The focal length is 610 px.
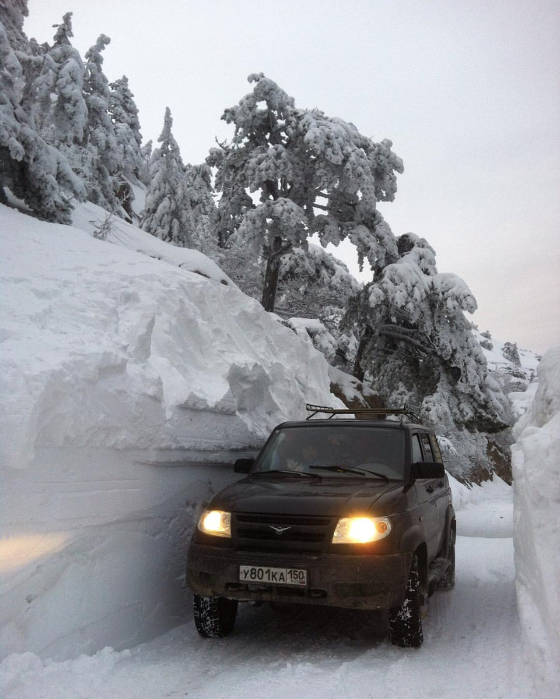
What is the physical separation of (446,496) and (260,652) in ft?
10.5

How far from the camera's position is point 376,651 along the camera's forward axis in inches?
184

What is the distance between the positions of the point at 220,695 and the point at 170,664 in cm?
83

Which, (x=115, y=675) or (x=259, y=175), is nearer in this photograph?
(x=115, y=675)

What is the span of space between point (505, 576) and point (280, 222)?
13.2 meters

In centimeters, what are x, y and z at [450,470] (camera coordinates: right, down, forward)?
(592, 422, 2138)

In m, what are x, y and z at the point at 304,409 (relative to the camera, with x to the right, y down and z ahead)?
(0.39, 0.95, 9.62)

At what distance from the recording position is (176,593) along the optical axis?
18.8 ft

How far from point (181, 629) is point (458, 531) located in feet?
30.2

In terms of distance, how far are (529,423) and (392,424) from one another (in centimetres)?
129

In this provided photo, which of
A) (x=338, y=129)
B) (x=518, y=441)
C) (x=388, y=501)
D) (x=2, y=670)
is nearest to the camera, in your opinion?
(x=2, y=670)

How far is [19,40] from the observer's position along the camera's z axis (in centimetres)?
1956

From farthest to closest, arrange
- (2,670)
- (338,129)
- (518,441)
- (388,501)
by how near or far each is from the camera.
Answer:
(338,129) → (518,441) → (388,501) → (2,670)

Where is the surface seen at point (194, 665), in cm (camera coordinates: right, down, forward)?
(-63, 234, 453)

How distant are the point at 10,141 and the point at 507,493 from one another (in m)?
21.6

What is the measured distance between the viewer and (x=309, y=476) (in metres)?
5.46

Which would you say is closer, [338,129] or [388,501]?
[388,501]

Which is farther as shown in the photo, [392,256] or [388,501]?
[392,256]

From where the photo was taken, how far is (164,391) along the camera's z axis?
6000mm

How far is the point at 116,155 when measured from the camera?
82.1 ft

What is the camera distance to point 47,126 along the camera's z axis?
32219 millimetres

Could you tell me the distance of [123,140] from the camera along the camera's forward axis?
59.0 m

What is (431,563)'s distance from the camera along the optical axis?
18.6ft
